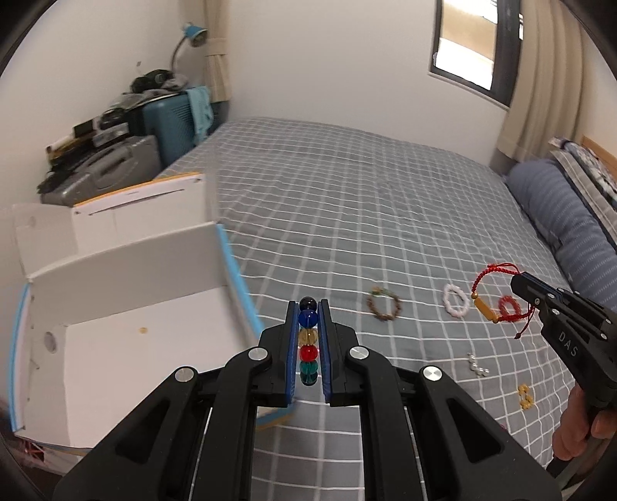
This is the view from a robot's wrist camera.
How far apart, point to point, are the spot at pixel (119, 284) and the spot at pixel (299, 241)?
A) 33.6 cm
B) 23.4 cm
A

How far is the spot at pixel (228, 148) from where the picture was taken?
A) 83.9 cm
B) 134.6 cm
A

Where along the depth axis is the spot at pixel (464, 330), counting from the camera?
A) 32.2 cm
B) 54.8 cm
A

Tell me the distance between the camera and the spot at pixel (411, 74).
A) 41.8 cm
B) 78.8 cm
B

Give me the range from the camera to the spot at pixel (495, 333).
A) 31.1 cm
B) 16.8 cm
A

Estimate depth: the spot at pixel (119, 284).
A) 25.4 cm
B) 48.2 cm
C) 91.4 cm
D) 13.4 cm
A

Say how far the spot at pixel (411, 74) is from the spot at pixel (221, 254).
A) 57.7 cm
B) 113.0 cm
B

Depth to the spot at pixel (221, 254), please.
A) 93.7 cm
B) 161.8 cm
C) 54.3 cm
D) 31.4 cm
D

